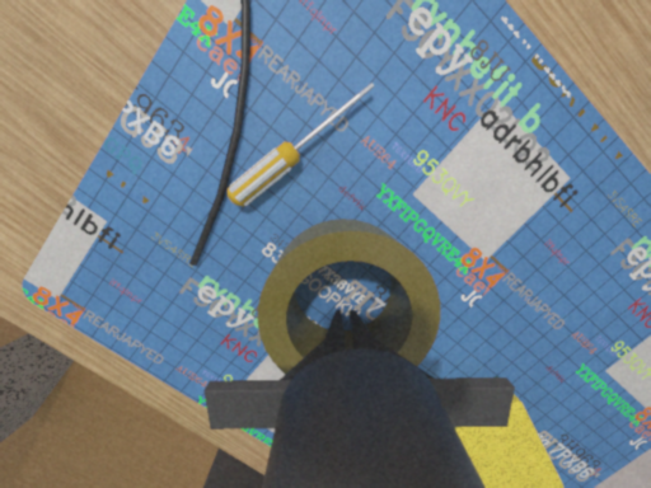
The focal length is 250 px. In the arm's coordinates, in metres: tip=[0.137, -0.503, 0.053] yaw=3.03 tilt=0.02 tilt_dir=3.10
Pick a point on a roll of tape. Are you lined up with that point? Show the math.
Roll of tape: at (388, 325)
Spot straight below the gripper: (342, 296)
Error right in the picture: about 0.032 m
Error up in the picture: about -0.015 m
Picture right, in the arm's axes = (cos(yaw), sin(yaw)) = (cos(3.03), sin(3.03)) = (-0.994, 0.111)
Picture up, in the arm's axes = (-sin(yaw), cos(yaw)) = (-0.111, -0.994)
Move = error right * picture right + error up * picture up = 0.032 * (-0.994, 0.111) + (-0.015) * (-0.111, -0.994) = (-0.030, 0.018) m
Goal = tip + move = (0.137, -0.503) + (-0.030, 0.018) = (0.107, -0.485) m
Distance to move = sqrt((-0.030)^2 + 0.018^2) = 0.035 m
Lined up (within 0.02 m)? 0.035 >= 0.02, so no
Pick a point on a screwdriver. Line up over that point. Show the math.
Screwdriver: at (277, 163)
Spot straight below the gripper: (342, 296)
Error right in the picture: about -0.042 m
Error up in the picture: about 0.100 m
Picture right, in the arm's axes = (cos(yaw), sin(yaw)) = (cos(3.03), sin(3.03)) = (-0.994, 0.111)
Picture up, in the arm's axes = (-sin(yaw), cos(yaw)) = (-0.111, -0.994)
Move = error right * picture right + error up * picture up = -0.042 * (-0.994, 0.111) + 0.100 * (-0.111, -0.994) = (0.031, -0.104) m
Goal = tip + move = (0.137, -0.503) + (0.031, -0.104) = (0.168, -0.607) m
Distance to move = sqrt(0.031^2 + (-0.104)^2) = 0.109 m
Lined up before the move (within 0.02 m)? 0.109 >= 0.02, so no
